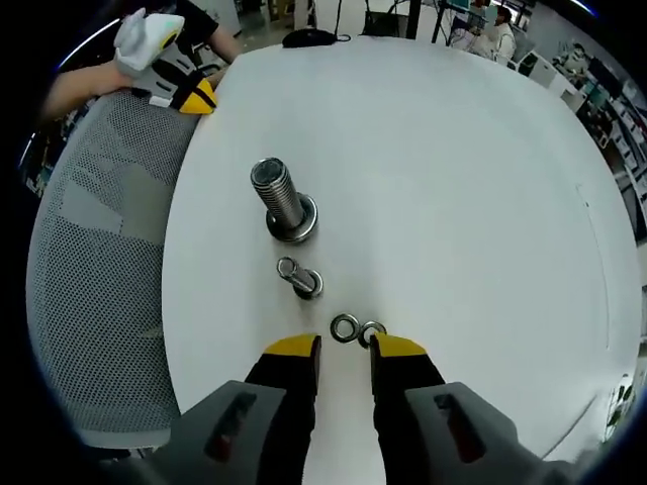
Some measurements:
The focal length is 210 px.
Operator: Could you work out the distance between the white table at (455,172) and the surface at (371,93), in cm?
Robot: About 14.4 centimeters.
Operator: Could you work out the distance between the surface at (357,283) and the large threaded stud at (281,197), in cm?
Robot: About 7.6 centimeters.
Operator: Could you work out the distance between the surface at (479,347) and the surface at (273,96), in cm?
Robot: About 34.5 centimeters.
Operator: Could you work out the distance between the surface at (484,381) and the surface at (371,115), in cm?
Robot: About 27.7 centimeters.
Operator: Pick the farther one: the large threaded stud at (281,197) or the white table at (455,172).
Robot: I think the white table.
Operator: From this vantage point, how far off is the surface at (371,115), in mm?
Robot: About 200 millimeters from the camera.
